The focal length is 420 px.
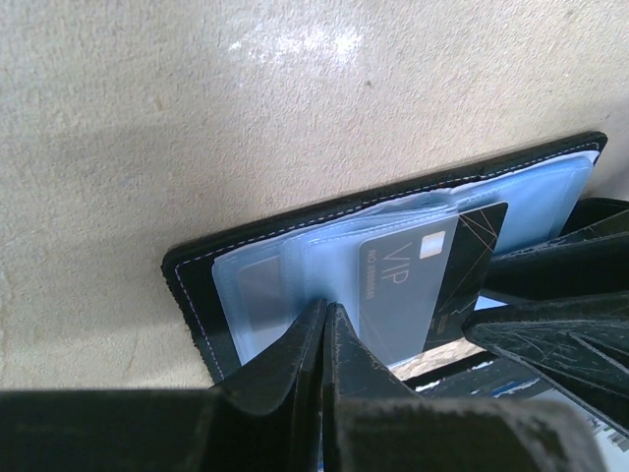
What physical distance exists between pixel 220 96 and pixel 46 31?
3.1cm

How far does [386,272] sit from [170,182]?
0.077 meters

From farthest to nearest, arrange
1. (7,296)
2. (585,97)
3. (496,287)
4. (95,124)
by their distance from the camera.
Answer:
(496,287) → (585,97) → (7,296) → (95,124)

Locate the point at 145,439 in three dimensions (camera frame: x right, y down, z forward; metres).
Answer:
(-0.012, 0.015, 0.031)

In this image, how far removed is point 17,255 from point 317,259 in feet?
0.246

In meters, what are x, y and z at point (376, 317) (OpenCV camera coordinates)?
(0.024, 0.031, 0.160)

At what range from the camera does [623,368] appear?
137 millimetres

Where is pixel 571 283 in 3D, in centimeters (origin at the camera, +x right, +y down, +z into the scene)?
(10.1, 1.9, 15.7)

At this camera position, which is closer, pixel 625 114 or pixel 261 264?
pixel 261 264

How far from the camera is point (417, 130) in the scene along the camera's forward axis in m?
0.118

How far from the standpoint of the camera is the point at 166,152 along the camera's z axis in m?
0.097

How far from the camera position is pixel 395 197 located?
0.421 feet

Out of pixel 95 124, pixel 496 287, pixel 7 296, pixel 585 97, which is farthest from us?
pixel 496 287

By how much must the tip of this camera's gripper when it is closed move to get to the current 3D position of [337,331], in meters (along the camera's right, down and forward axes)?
(0.002, -0.001, -0.040)

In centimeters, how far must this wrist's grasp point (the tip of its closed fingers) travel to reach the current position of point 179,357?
5.4

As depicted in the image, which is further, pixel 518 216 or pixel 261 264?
pixel 518 216

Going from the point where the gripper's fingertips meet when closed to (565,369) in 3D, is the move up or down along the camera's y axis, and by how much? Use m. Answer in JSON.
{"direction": "down", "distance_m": 0.025}

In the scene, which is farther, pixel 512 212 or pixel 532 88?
pixel 512 212

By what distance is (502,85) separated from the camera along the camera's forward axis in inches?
4.66

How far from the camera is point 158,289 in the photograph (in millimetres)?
124

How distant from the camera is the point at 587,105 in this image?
13.8 centimetres

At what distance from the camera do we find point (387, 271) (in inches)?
5.69

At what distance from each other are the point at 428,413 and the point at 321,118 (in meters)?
0.085

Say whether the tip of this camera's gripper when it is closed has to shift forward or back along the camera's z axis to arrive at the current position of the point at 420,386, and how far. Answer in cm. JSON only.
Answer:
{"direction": "forward", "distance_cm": 11.3}

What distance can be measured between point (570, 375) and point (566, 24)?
123 mm

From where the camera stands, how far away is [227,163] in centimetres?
10.4

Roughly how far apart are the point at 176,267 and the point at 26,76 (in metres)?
0.054
